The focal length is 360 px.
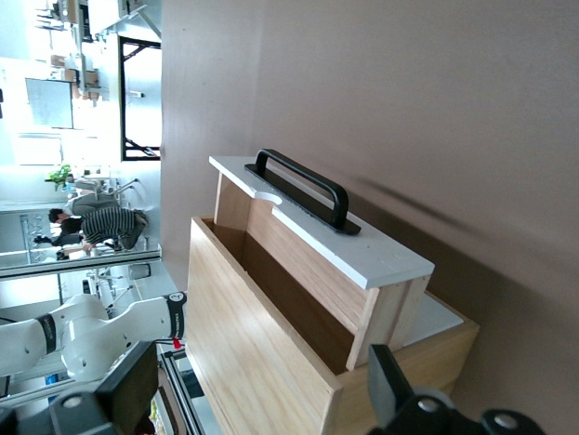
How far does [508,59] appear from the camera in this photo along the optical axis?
1.119 feet

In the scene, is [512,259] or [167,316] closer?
[512,259]

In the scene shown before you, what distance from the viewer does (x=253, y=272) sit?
55.1cm

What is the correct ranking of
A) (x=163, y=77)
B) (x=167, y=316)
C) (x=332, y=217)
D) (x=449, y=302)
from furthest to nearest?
(x=163, y=77), (x=167, y=316), (x=449, y=302), (x=332, y=217)

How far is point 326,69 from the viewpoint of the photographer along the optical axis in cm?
56.4

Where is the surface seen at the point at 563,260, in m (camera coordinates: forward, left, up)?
(0.317, -0.245, -0.039)

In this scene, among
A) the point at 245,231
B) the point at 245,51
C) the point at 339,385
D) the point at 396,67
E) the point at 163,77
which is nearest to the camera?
the point at 339,385

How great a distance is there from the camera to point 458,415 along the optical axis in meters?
0.105

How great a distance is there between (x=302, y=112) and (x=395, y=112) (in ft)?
0.688

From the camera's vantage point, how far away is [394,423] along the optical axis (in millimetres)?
96

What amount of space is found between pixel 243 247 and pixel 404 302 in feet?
1.048

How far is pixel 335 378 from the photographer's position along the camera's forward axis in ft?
0.947

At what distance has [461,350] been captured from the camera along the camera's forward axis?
0.388 m

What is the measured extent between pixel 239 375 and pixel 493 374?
0.283 m

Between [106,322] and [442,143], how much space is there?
0.834 metres

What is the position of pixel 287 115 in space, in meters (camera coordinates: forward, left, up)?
(0.667, 0.003, 0.188)

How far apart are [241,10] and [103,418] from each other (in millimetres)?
856

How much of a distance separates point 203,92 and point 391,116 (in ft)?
2.309

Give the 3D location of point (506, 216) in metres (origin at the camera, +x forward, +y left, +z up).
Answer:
(0.355, -0.216, 0.001)

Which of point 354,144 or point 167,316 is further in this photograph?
point 167,316

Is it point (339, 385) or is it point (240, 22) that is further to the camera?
point (240, 22)

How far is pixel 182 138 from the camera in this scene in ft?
3.979

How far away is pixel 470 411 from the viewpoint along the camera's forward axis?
0.405 meters
